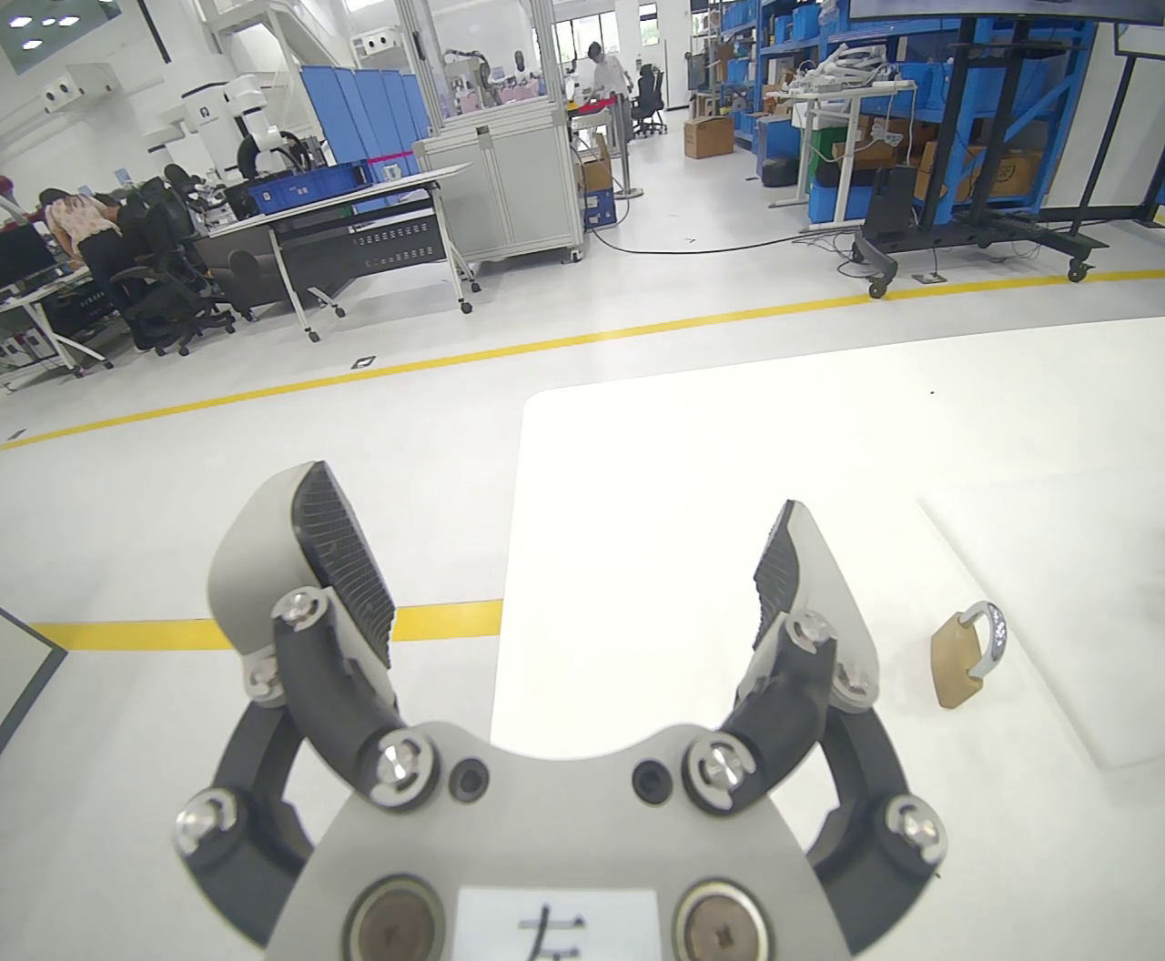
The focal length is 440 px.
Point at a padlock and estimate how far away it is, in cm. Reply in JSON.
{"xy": [967, 660], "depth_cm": 22.3}
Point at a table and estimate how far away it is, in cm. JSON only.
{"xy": [683, 457], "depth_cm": 41.2}
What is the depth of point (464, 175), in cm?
263.1
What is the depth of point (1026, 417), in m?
0.369
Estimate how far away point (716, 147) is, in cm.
477.1
